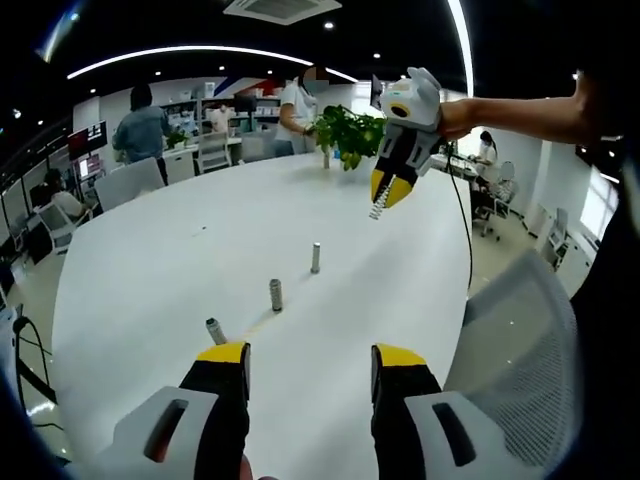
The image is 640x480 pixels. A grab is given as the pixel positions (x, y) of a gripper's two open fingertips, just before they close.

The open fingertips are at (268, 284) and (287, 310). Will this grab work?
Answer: Yes

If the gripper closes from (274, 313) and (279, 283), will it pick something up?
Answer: Yes

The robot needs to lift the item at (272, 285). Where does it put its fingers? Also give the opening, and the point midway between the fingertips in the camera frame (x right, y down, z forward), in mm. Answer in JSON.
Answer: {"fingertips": [[257, 294], [296, 300]], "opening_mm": 56, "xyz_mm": [-53, 66, 284]}

